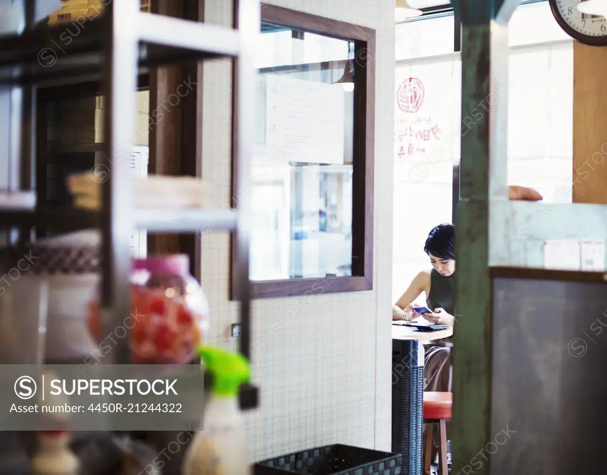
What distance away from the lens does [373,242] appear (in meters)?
3.05

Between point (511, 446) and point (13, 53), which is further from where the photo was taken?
point (511, 446)

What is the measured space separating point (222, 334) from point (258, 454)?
0.45 m

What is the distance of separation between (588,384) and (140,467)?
151cm

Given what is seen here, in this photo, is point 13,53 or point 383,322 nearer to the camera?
point 13,53

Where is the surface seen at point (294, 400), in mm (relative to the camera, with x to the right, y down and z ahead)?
(-30, 562, 2793)

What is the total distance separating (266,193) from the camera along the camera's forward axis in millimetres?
2715

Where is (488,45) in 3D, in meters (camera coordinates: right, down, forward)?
(0.51, -0.53, 2.24)

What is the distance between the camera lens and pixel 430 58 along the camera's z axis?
21.6ft

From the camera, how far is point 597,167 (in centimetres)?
338

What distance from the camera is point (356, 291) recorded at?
3000 millimetres

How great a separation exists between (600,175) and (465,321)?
1.42m

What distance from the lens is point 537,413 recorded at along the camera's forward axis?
231 centimetres

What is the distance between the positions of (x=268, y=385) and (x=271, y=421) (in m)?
0.13

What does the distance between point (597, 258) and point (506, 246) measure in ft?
1.11

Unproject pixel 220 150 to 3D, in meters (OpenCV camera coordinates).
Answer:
(-0.25, -0.27, 2.50)

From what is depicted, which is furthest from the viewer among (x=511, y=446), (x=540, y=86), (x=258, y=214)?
(x=540, y=86)

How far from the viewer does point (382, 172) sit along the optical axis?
3064 mm

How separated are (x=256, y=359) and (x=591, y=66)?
1.97 m

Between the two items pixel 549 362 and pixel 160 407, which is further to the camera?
pixel 549 362

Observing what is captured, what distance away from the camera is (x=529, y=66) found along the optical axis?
6.02 meters

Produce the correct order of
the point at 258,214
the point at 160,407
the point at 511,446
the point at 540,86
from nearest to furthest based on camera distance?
the point at 160,407
the point at 511,446
the point at 258,214
the point at 540,86

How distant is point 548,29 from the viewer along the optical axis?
5.98 meters
